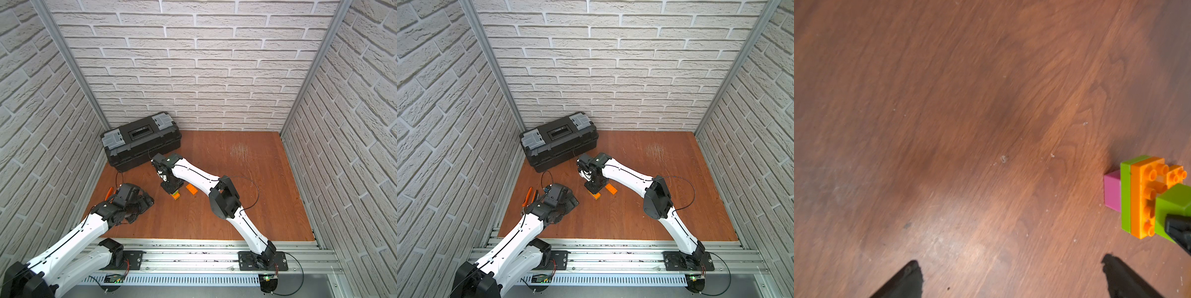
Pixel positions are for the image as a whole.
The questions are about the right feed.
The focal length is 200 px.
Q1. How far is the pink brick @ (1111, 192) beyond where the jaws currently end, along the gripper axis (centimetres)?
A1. 9.5 cm

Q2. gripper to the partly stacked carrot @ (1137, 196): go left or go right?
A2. Right

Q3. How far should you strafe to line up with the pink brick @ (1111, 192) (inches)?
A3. 3.8 in right

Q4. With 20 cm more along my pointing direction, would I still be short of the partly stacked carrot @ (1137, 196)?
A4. No

